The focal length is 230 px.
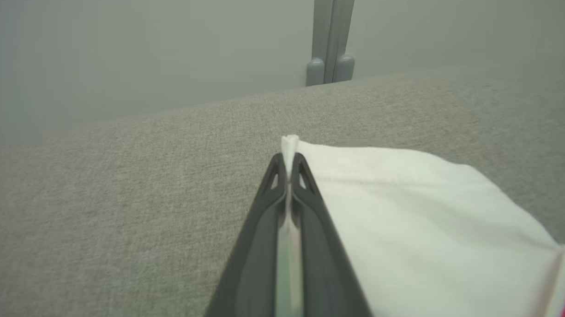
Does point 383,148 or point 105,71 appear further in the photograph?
point 105,71

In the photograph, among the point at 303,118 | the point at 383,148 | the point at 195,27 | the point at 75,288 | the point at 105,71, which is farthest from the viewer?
the point at 105,71

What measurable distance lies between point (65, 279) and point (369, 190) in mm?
165

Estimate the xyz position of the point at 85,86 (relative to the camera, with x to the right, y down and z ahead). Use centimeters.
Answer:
(-39.4, -14.3, 42.4)

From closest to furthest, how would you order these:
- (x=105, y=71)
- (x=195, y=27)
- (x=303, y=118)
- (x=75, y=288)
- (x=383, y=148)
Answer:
(x=75, y=288) → (x=383, y=148) → (x=303, y=118) → (x=195, y=27) → (x=105, y=71)

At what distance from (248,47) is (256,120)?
30.0cm

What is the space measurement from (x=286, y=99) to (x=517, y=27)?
0.600 m

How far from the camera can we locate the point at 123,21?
350mm

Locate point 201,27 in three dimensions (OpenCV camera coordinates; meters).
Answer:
(-0.140, -0.227, 0.375)

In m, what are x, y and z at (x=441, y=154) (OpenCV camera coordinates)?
(0.101, -0.003, 0.142)

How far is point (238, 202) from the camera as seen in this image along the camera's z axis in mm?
127

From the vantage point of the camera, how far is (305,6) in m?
0.373

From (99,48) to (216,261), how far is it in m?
0.467

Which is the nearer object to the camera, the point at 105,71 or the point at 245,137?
the point at 245,137

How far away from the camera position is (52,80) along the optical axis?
404mm

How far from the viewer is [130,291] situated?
101 mm

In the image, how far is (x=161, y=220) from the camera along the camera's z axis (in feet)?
0.404

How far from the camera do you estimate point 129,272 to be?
0.107 metres

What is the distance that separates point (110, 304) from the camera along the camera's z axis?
9.8 cm

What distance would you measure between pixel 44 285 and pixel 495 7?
71.1 centimetres

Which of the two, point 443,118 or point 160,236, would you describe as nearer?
point 160,236

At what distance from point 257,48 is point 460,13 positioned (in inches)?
15.65

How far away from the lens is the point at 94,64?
0.395m
